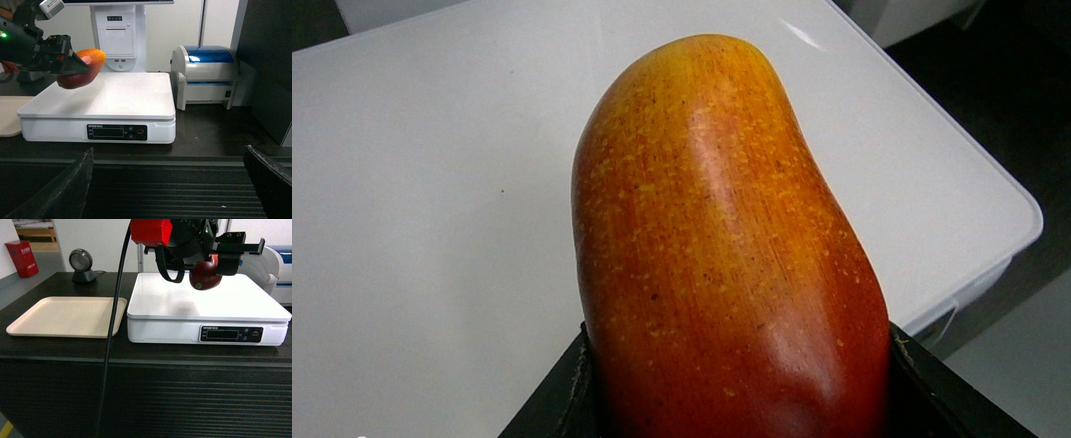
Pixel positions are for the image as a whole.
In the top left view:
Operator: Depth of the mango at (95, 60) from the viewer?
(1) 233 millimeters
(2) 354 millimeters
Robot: 2
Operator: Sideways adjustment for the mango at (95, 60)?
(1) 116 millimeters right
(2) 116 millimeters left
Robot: 2
